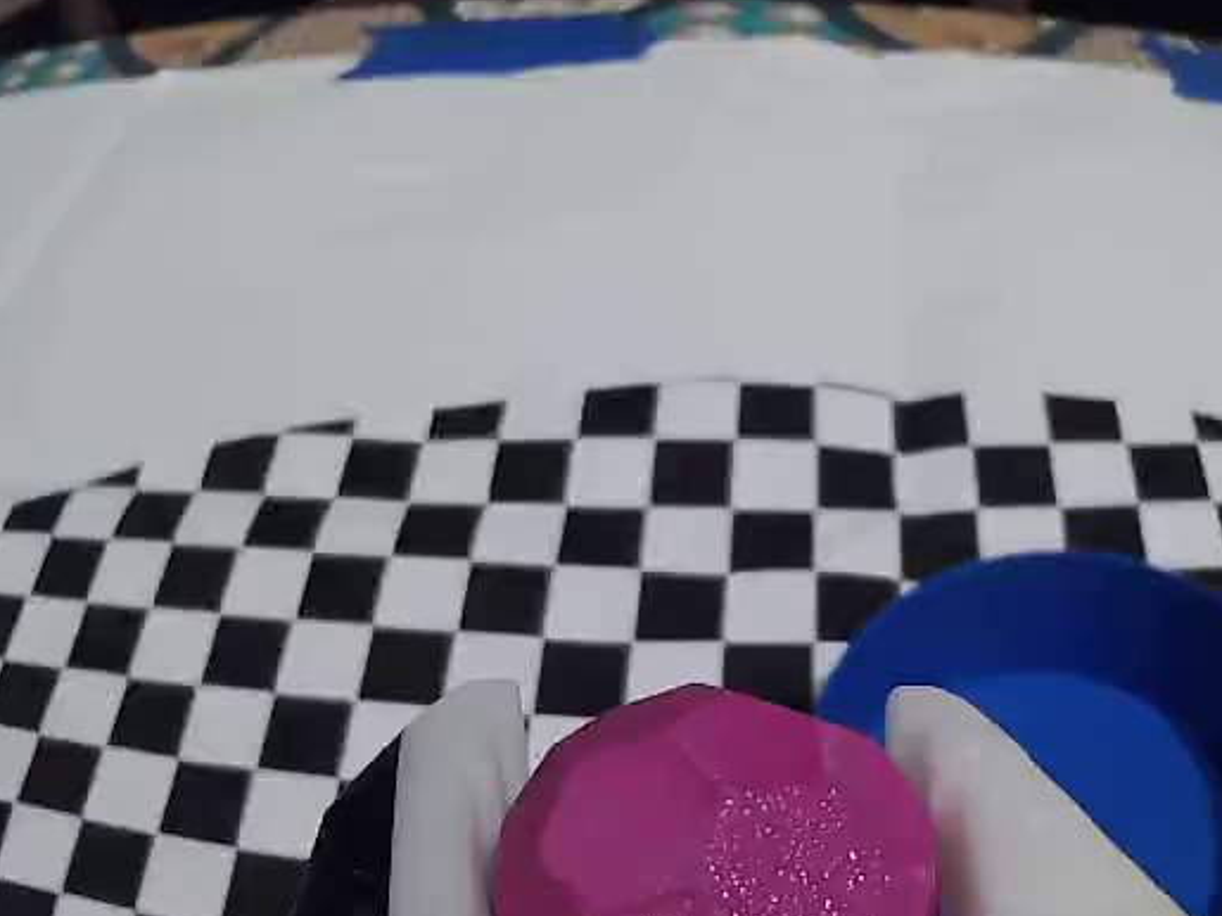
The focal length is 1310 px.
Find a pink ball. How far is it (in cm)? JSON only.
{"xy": [715, 893], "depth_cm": 8.3}
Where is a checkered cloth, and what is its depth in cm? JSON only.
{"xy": [172, 651], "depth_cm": 27.7}
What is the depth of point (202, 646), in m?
0.278
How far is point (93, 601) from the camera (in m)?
0.285
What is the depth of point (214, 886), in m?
0.237
